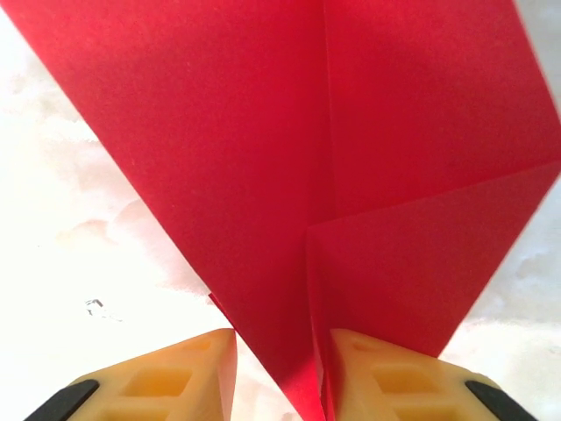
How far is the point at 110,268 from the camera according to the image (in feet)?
0.345

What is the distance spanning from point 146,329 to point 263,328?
4.0 cm

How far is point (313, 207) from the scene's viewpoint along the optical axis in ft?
0.321

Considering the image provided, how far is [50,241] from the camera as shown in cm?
10.4

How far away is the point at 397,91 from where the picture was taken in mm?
89

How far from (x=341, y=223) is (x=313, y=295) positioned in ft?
0.070

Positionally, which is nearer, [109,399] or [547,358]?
[109,399]

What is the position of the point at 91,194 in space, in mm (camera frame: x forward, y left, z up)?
(99, 55, 6)

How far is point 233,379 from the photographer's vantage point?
90 mm

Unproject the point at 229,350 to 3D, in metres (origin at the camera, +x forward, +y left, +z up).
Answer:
(0.081, 0.012, -0.032)

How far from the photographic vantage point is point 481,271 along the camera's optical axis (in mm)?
94

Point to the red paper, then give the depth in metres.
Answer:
[263,149], 0.093 metres

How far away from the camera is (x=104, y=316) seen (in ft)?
0.360

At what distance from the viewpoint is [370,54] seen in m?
0.088

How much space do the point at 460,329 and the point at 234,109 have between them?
0.094 meters

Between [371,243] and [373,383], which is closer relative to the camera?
[373,383]

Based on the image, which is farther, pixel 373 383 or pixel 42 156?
pixel 42 156

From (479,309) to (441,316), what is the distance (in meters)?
0.020
